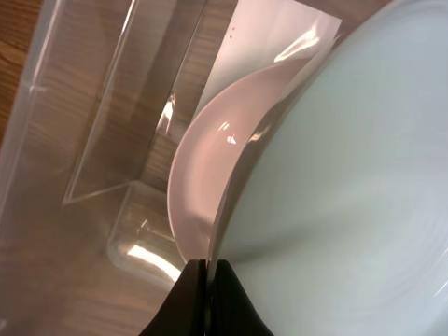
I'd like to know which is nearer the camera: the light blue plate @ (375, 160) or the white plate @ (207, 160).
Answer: the light blue plate
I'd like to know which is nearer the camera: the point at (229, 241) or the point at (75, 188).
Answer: the point at (229, 241)
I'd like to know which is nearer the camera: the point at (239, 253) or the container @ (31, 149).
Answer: the point at (239, 253)
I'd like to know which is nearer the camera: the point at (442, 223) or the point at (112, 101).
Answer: the point at (442, 223)
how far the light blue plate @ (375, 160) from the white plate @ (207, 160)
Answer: approximately 10.7 centimetres
